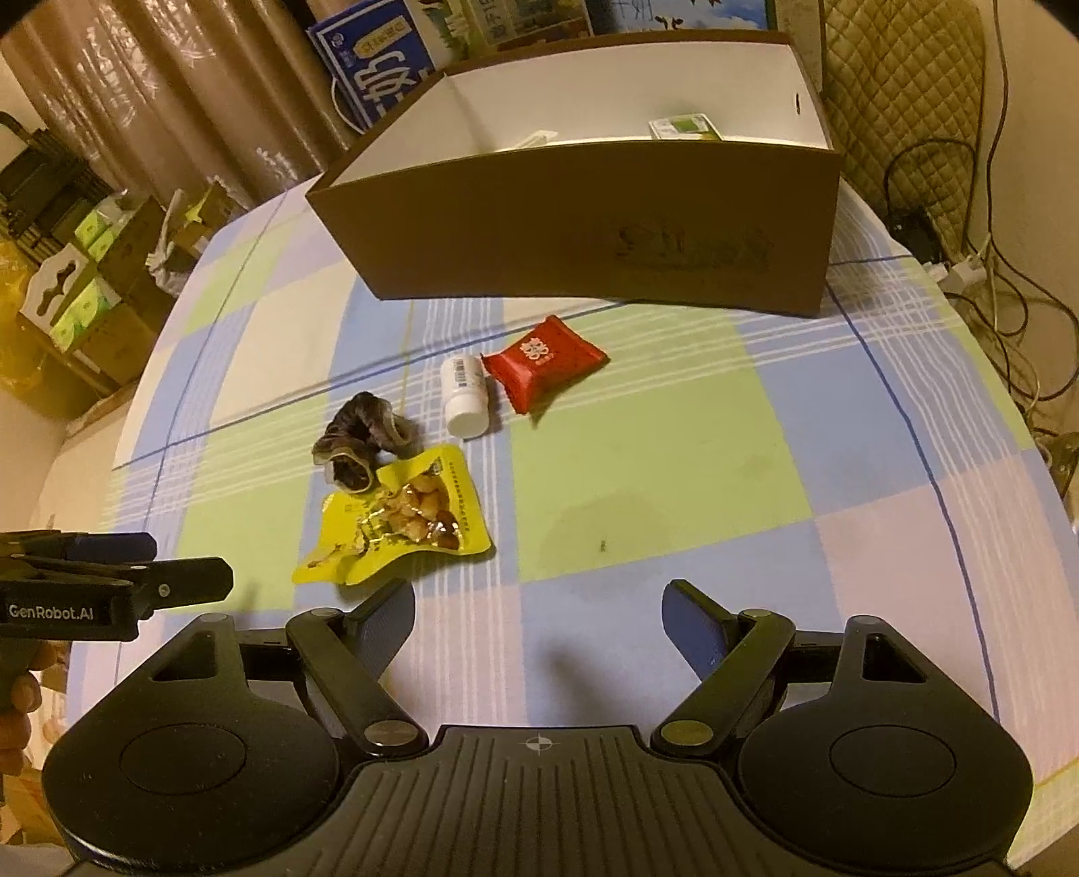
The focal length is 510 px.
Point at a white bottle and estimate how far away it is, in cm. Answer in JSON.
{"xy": [466, 415], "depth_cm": 28.4}
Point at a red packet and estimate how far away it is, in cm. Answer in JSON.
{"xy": [552, 354], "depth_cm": 29.0}
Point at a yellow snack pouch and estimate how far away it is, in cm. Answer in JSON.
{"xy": [425, 504], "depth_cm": 26.8}
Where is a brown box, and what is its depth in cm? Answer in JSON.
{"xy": [432, 205], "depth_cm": 28.5}
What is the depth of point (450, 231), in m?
0.30
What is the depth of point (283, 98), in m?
1.10
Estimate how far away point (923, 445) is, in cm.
21.4
